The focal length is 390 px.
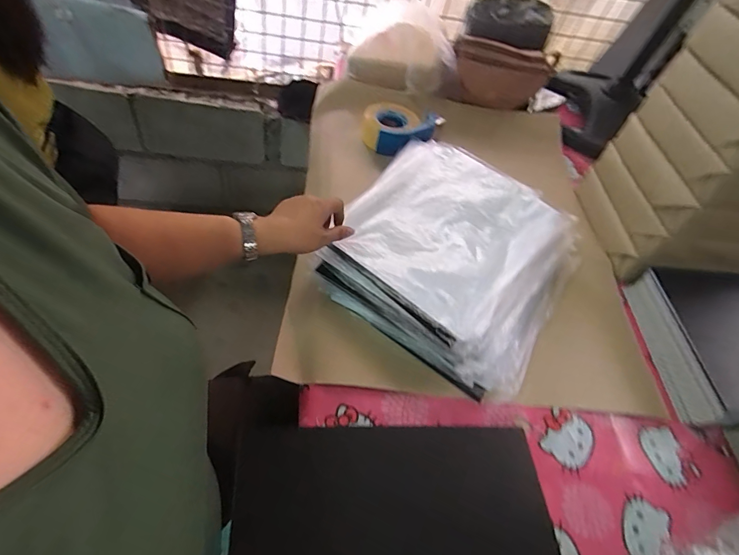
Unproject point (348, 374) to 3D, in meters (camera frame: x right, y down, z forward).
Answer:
(-0.031, 0.142, 0.565)

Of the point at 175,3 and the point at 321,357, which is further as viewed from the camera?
the point at 175,3

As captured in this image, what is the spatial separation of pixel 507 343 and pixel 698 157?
40.6cm

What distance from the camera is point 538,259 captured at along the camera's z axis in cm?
67.0

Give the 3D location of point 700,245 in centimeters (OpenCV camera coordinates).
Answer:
(57.0, -5.3, 71.8)

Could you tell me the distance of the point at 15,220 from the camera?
197mm

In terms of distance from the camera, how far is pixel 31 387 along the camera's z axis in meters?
0.182

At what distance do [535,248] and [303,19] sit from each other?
904mm

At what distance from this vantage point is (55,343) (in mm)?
194

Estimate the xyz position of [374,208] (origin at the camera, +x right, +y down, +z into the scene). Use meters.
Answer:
(0.008, -0.115, 0.673)

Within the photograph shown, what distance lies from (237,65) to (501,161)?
814mm

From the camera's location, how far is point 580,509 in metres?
0.514

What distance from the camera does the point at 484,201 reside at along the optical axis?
741 mm

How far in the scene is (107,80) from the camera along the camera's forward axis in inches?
44.44

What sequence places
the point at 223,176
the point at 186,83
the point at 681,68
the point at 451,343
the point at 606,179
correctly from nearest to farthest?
the point at 451,343, the point at 681,68, the point at 606,179, the point at 186,83, the point at 223,176

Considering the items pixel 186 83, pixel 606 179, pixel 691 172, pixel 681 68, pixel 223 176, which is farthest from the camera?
pixel 223 176

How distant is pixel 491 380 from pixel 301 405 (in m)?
0.280

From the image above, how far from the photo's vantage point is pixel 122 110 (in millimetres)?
1189

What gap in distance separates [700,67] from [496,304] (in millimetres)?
509

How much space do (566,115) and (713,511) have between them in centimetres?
93.2

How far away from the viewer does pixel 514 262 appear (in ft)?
2.136

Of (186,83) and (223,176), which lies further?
(223,176)

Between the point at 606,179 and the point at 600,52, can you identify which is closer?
the point at 606,179
